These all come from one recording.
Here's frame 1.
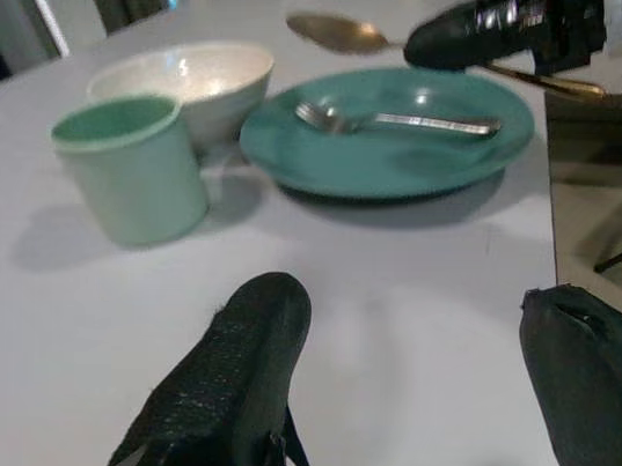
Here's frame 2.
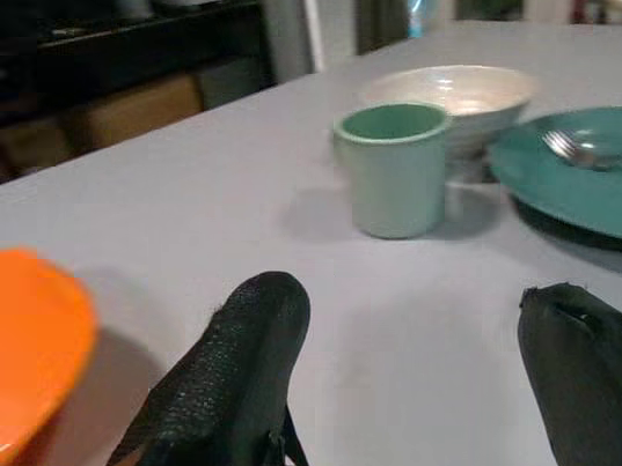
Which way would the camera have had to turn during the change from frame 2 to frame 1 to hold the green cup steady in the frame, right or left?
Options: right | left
left
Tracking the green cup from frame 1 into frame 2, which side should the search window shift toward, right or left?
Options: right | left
right
